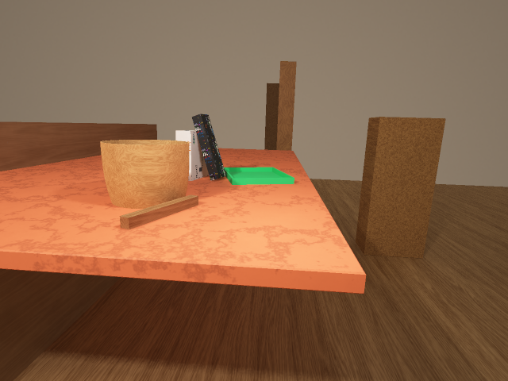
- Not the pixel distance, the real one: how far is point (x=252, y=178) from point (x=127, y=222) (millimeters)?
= 463
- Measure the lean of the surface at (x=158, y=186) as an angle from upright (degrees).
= 7
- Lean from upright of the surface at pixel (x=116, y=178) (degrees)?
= 5
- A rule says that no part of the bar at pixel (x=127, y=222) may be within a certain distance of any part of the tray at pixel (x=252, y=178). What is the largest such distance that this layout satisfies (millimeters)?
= 238
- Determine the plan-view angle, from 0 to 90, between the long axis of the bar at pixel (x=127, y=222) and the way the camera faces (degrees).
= 27
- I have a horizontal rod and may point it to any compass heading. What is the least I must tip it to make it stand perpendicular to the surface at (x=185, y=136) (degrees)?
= 0
